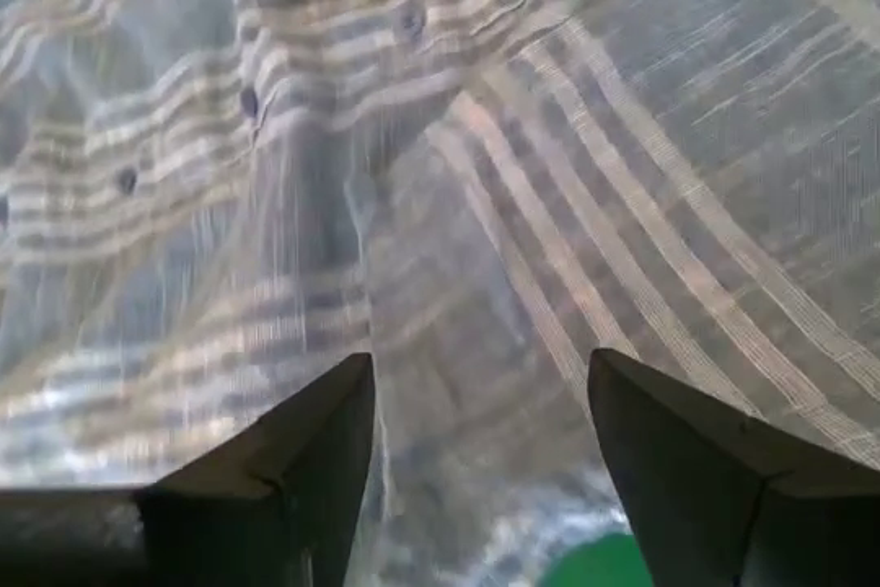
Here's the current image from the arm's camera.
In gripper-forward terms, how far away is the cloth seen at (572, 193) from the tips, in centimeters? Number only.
8.8
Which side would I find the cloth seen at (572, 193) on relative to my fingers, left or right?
right
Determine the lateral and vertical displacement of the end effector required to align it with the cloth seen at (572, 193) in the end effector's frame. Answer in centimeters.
right 3.8, up 2.4
